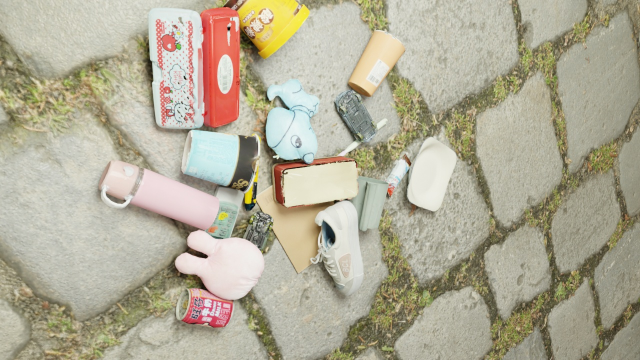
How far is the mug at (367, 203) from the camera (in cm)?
99.9
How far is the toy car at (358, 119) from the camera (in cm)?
98.7
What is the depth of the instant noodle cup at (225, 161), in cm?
82.8
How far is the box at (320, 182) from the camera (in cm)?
93.1
